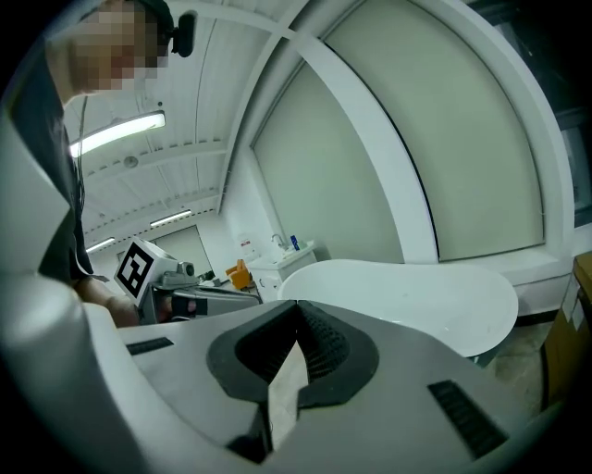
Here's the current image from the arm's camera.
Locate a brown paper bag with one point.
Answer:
There isn't a brown paper bag in this view.
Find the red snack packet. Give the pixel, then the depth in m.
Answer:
I don't see any red snack packet in this image.
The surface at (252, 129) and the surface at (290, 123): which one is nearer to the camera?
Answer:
Closer: the surface at (290, 123)
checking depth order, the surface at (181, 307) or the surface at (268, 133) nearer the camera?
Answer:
The surface at (181, 307) is nearer the lens.
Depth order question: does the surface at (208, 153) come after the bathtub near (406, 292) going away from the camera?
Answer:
yes
